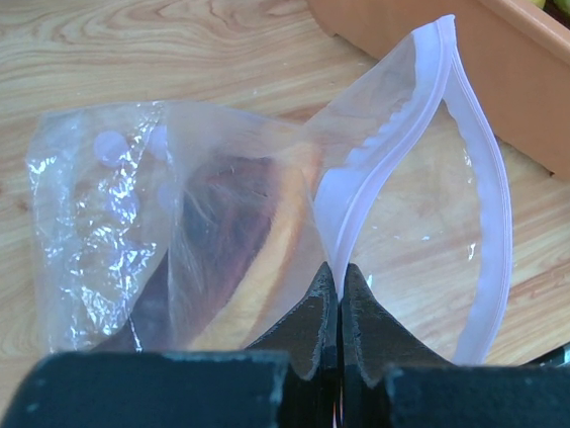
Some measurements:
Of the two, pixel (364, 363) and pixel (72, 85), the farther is pixel (72, 85).
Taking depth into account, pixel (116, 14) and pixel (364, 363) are 36 centimeters apart.
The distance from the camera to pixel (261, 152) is 33 centimeters.
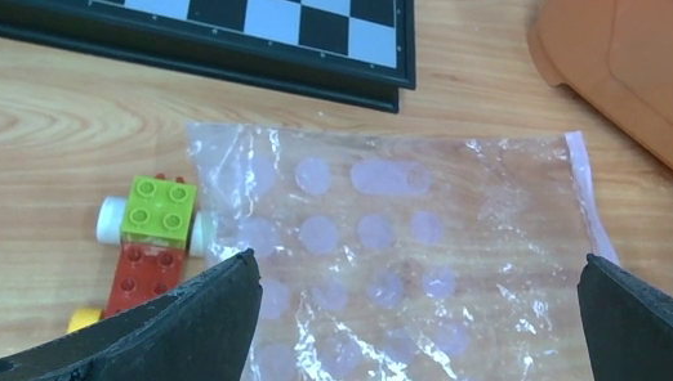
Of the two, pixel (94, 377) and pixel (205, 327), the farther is pixel (205, 327).
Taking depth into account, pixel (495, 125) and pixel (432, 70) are 7 centimeters apart.
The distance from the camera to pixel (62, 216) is 34 centimeters.
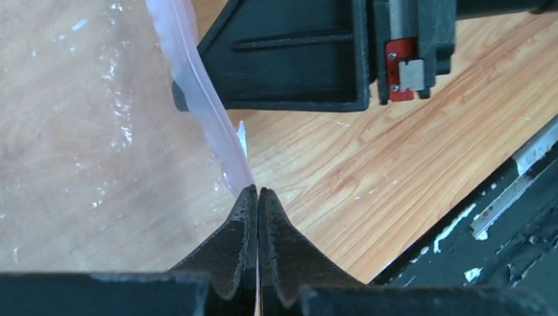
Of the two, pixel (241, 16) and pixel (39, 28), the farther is pixel (39, 28).
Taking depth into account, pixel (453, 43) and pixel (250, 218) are 8 centimeters apart.
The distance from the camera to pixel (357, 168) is 26 centimeters.
